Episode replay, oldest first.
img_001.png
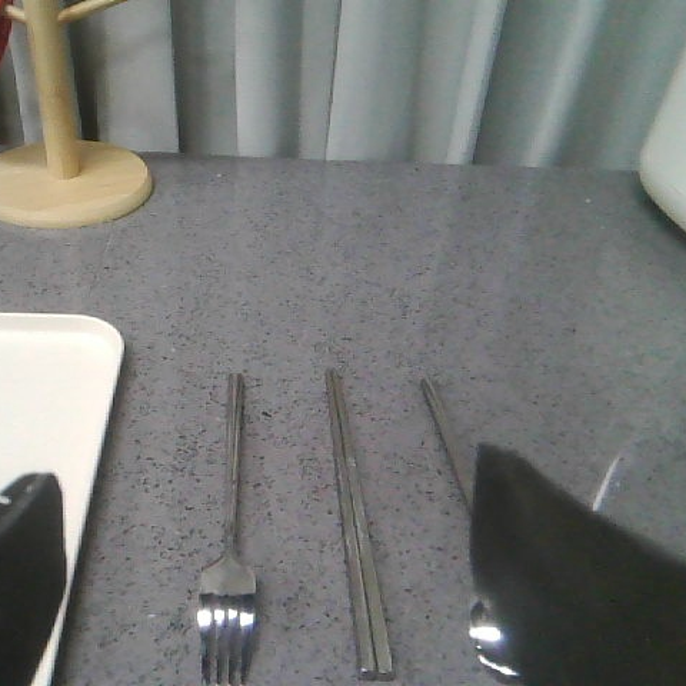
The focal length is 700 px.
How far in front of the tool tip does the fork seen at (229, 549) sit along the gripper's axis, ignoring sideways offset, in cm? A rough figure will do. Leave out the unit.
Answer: 17
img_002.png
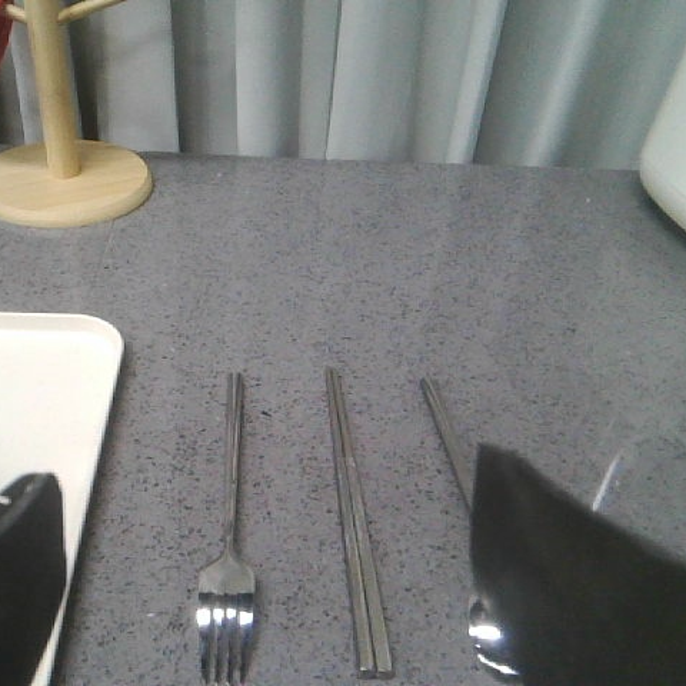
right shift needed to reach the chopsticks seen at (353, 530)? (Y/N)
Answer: Y
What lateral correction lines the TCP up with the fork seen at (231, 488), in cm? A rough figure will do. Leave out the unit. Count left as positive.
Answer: 2
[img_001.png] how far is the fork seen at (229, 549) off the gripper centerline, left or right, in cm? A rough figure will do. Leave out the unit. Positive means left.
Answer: 2
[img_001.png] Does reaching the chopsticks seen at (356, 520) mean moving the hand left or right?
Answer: right
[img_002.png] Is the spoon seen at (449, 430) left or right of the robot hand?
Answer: right
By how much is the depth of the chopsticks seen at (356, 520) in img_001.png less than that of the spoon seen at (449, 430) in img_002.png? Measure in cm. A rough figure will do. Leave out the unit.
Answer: 5
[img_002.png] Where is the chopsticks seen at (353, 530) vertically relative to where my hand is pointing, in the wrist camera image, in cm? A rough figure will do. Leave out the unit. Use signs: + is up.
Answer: -14
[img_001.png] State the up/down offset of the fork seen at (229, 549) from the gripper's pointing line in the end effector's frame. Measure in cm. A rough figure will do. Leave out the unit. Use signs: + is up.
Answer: -14
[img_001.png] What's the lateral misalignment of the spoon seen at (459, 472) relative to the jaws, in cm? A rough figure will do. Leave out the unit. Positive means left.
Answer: -10
